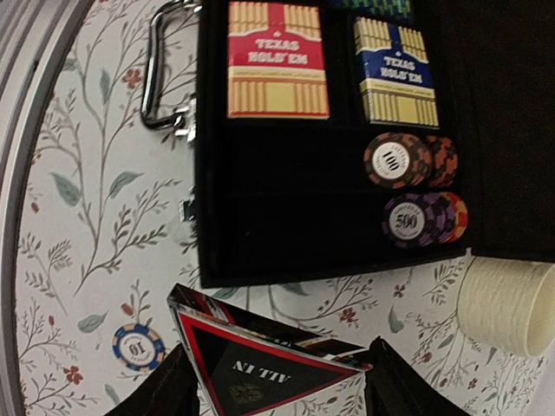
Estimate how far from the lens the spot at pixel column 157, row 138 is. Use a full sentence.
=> The camera's distance to the spot at pixel column 157, row 138 comes out to 189 millimetres.
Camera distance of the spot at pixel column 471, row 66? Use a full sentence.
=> The spot at pixel column 471, row 66 appears at a camera distance of 196 millimetres.
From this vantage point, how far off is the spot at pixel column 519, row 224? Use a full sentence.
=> In camera coordinates, the spot at pixel column 519, row 224 has a depth of 175 millimetres.
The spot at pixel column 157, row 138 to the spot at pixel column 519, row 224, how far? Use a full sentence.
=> The distance from the spot at pixel column 157, row 138 to the spot at pixel column 519, row 224 is 276 millimetres.
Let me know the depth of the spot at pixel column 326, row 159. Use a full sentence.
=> From where the picture was taken, the spot at pixel column 326, row 159 is about 195 millimetres away.
